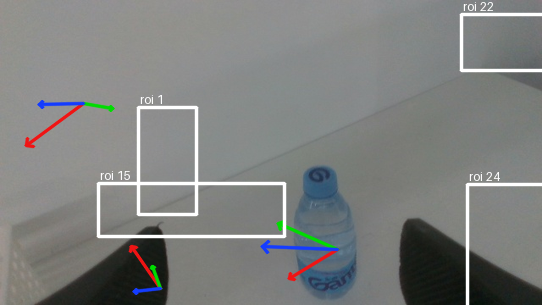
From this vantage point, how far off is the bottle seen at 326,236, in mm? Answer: 361
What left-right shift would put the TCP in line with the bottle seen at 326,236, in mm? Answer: right 48
